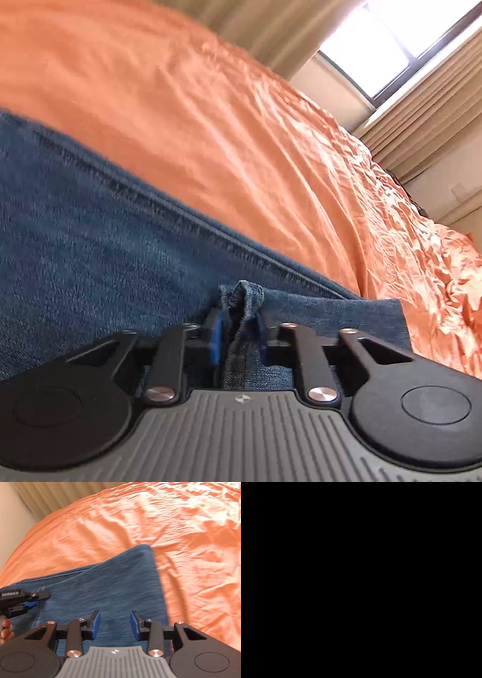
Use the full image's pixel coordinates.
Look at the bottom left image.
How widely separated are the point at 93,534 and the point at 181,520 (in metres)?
0.25

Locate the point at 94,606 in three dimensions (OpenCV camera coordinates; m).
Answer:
(-0.045, 0.046, 0.232)

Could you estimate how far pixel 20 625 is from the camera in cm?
26.7

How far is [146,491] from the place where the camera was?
480mm

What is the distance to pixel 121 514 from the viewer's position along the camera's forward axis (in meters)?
0.41

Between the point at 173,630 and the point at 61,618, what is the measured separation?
0.710ft

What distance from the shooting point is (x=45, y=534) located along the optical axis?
0.60 m

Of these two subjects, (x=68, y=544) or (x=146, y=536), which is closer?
(x=146, y=536)

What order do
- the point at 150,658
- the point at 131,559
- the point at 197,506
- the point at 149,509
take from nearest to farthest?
1. the point at 150,658
2. the point at 131,559
3. the point at 197,506
4. the point at 149,509

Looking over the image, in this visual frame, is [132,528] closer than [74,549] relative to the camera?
Yes

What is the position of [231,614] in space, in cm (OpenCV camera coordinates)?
(15.4, 4.7, 14.4)

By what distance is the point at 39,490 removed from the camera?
1.15m

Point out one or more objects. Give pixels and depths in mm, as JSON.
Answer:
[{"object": "jeans", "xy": [117, 581], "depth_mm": 247}, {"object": "rumpled orange bedcover", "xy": [201, 548], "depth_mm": 229}]

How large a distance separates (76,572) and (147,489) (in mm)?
467

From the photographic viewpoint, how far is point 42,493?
1187 mm

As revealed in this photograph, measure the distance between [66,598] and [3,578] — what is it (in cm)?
49.3

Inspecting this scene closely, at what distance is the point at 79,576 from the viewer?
0.958 feet

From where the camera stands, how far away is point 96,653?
56mm
